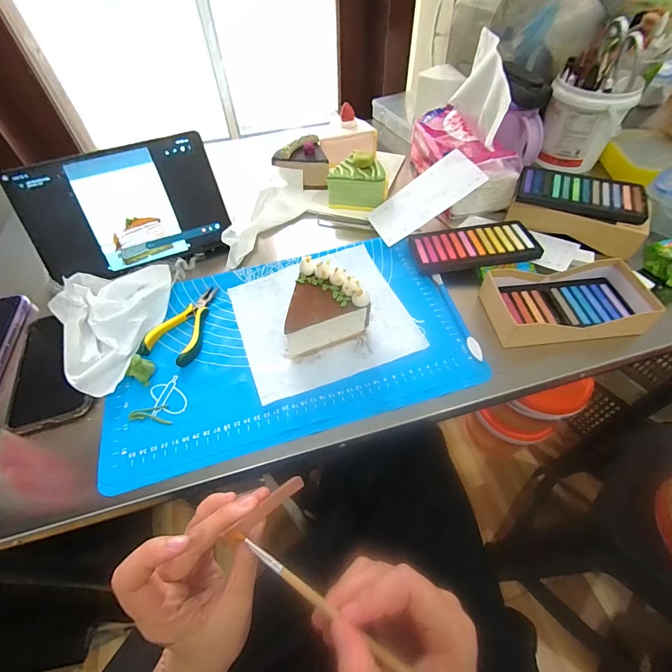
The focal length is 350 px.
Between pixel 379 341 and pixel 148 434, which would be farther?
pixel 379 341

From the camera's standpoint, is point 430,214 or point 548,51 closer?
point 430,214

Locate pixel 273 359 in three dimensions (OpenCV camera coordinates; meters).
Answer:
(-0.070, 0.027, 0.402)

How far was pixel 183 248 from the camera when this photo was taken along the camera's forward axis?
501 millimetres

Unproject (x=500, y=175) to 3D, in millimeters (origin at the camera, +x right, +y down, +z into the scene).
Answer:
(234, -229, 507)

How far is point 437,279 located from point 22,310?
21.04 inches

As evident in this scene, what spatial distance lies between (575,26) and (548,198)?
31.8 cm

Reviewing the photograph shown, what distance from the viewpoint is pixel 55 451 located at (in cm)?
40.7

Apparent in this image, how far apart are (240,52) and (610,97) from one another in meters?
1.733

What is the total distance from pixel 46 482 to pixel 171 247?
1.038 ft

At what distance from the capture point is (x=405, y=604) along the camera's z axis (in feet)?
0.570

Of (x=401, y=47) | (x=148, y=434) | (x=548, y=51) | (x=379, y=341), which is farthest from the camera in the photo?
(x=401, y=47)

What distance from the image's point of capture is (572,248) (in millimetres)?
466

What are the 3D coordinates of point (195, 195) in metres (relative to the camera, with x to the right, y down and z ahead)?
(-0.195, -0.195, 0.493)

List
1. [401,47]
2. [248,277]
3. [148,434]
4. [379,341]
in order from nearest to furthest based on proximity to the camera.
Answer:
[148,434], [379,341], [248,277], [401,47]

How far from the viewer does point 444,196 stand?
0.493 m

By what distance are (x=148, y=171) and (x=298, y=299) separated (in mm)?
287

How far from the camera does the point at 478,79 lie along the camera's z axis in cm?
49.0

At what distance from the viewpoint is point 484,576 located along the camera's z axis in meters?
0.421

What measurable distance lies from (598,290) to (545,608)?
31.82 inches

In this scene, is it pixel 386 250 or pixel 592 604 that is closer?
pixel 386 250

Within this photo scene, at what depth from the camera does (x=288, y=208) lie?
1.860 ft

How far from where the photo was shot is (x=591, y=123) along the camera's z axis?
55.0cm
